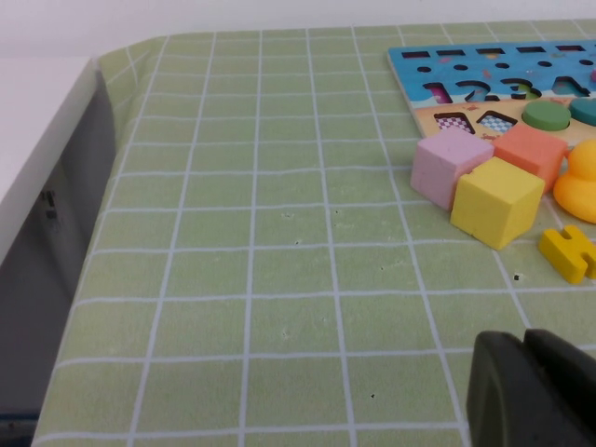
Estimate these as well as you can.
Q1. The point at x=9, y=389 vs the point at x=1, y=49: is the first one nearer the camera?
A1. no

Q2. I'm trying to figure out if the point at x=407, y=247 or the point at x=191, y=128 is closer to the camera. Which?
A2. the point at x=407, y=247

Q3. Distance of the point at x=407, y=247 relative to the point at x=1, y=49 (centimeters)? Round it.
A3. 55 centimetres

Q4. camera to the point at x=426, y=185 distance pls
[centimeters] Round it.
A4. 39 centimetres

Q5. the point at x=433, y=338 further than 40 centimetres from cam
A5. no

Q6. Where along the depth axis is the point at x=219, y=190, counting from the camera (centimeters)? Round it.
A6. 40 centimetres

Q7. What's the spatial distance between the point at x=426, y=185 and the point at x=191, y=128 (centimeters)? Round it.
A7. 20 centimetres

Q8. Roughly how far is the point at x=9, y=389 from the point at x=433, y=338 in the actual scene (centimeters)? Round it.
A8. 71 centimetres

